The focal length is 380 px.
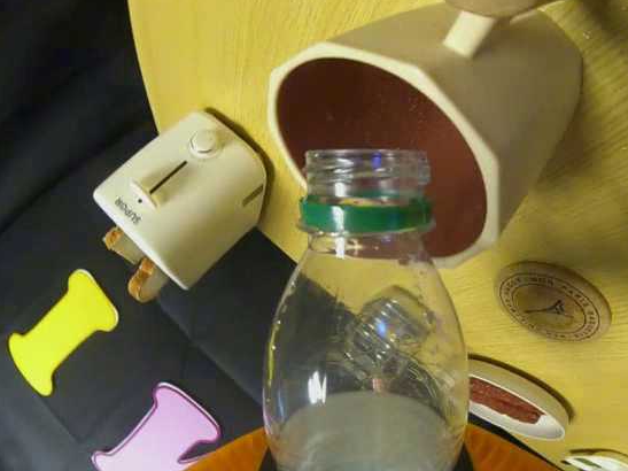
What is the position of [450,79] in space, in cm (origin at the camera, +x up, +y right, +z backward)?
(3.6, 2.6, -6.6)

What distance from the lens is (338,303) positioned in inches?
3.32

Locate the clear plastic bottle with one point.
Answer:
[365, 363]

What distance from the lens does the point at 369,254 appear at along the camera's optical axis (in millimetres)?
84

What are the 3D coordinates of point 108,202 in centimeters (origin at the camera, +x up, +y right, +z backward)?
(4.4, -21.7, -35.2)

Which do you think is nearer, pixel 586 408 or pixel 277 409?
pixel 277 409

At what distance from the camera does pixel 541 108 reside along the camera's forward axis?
83mm

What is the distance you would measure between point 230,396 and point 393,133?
0.599 metres

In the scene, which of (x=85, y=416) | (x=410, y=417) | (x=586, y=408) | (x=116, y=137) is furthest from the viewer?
(x=116, y=137)

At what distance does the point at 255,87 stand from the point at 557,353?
1.310 ft

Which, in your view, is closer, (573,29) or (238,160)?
(573,29)

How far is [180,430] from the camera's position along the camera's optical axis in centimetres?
56.2

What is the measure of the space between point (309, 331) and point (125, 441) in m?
0.726

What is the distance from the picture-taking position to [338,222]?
84 mm

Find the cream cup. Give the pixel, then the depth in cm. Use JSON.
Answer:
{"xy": [432, 133], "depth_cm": 15.4}

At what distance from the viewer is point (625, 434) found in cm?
28.6

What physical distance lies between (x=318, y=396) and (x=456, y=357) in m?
0.038

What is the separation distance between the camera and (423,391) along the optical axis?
8.2cm

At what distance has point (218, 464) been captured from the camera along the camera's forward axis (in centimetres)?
9.9
